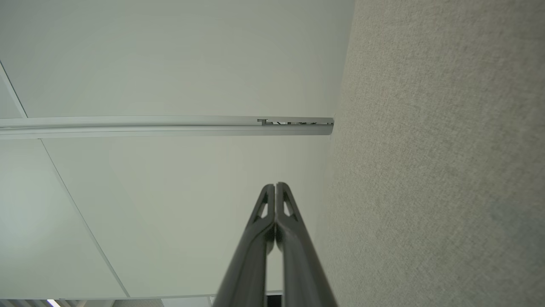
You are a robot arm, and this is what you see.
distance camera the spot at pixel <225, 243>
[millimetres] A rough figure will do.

~913 mm

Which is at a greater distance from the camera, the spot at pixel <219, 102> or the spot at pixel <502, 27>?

the spot at pixel <219, 102>

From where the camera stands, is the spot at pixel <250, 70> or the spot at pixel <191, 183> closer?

the spot at pixel <250, 70>

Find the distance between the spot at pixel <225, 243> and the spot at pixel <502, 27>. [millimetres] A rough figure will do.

~987 mm

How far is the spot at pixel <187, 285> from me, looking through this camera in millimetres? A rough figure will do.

~1027 mm

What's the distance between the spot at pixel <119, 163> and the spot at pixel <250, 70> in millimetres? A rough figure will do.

~540 mm

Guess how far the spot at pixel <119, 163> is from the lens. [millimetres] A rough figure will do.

~705 mm

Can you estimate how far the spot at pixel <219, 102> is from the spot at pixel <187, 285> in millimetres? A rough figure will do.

~922 mm

